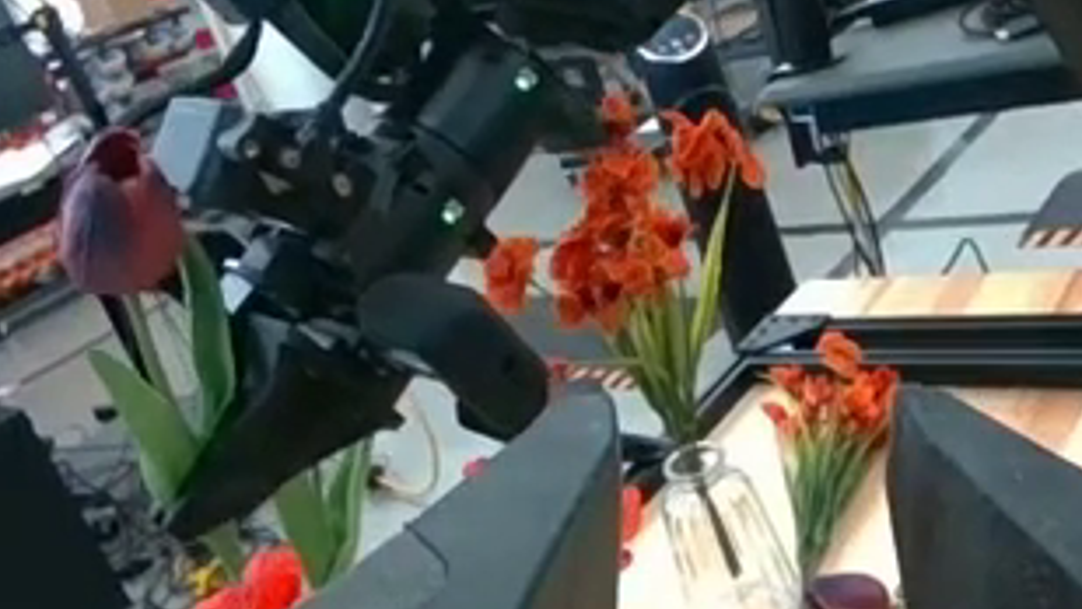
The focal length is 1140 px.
Operator: How long is the dark purple tulip bud at (120, 201) in reality?
Robot: 5 cm
